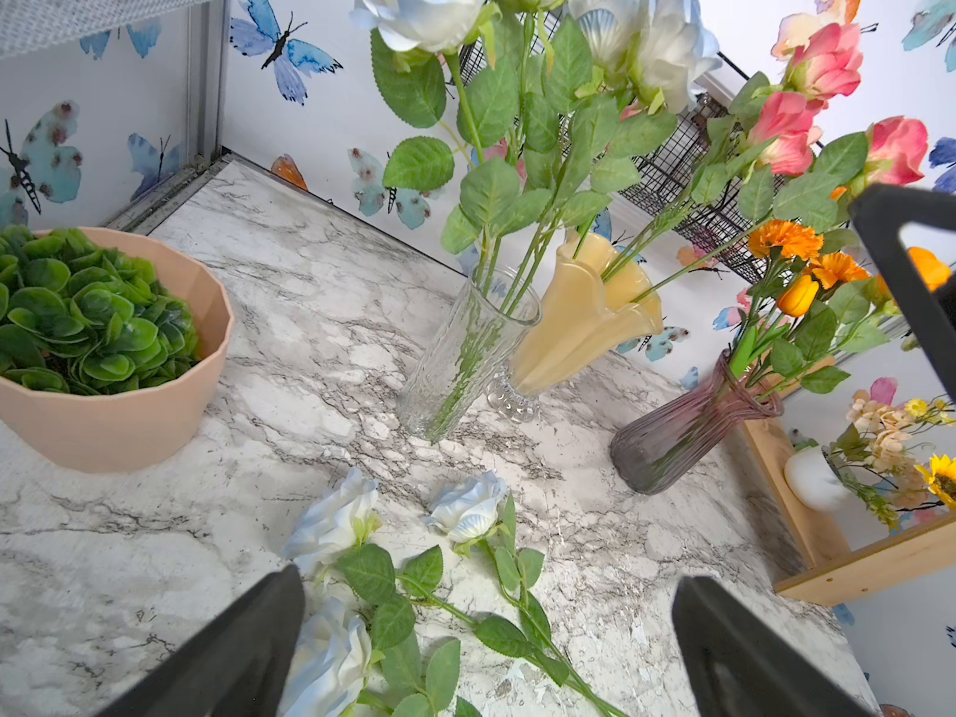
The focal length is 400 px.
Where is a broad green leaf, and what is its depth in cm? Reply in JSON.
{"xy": [419, 165], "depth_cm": 27.5}
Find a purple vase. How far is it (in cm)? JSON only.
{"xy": [658, 446], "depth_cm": 54.1}
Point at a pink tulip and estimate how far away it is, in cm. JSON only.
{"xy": [822, 76], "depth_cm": 40.7}
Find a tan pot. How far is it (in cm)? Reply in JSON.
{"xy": [97, 434], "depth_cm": 25.4}
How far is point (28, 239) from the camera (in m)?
0.25
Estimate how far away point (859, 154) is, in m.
0.41
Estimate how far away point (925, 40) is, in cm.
51.9
